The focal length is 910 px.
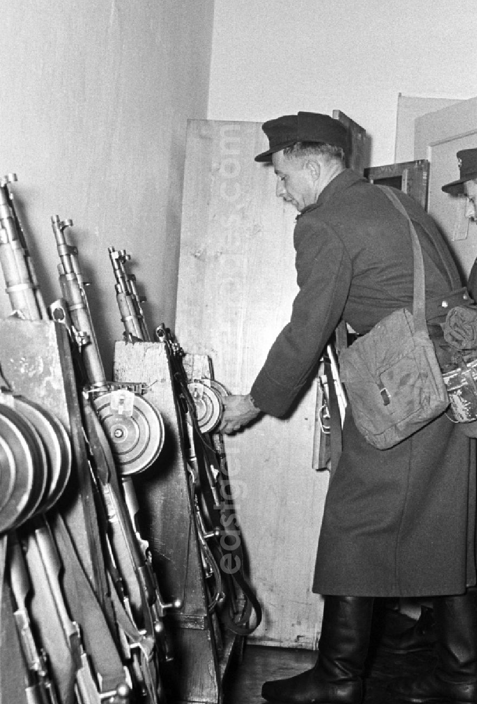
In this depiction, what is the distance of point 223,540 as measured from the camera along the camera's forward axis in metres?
2.91

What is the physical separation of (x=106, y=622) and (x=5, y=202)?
2.05 ft

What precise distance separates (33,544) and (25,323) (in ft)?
0.93

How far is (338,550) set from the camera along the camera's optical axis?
2530mm

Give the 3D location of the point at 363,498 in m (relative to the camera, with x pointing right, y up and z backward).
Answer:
(0.35, -0.41, -2.53)

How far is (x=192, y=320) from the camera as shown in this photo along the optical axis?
327cm

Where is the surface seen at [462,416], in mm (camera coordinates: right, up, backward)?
(602, -174, -2454)

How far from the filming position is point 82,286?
69.1 inches

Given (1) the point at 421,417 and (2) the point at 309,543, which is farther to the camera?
(2) the point at 309,543

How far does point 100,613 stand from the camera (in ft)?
3.89

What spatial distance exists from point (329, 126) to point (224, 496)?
4.06 feet

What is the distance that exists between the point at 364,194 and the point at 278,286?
691 mm

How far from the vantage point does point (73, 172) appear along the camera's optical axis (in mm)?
2102

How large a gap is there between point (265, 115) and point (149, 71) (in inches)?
66.7

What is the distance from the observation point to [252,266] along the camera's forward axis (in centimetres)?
326

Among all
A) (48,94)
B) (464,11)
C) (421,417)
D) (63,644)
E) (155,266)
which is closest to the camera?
(63,644)

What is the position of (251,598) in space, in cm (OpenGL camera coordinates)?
(3, -64, -235)

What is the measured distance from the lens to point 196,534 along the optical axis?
2.10 metres

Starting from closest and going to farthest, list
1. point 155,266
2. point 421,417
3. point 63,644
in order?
point 63,644, point 421,417, point 155,266

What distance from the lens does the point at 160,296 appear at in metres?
3.18

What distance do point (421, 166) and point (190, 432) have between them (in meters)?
2.23

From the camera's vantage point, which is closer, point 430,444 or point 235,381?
point 430,444

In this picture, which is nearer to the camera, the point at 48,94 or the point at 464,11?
the point at 48,94
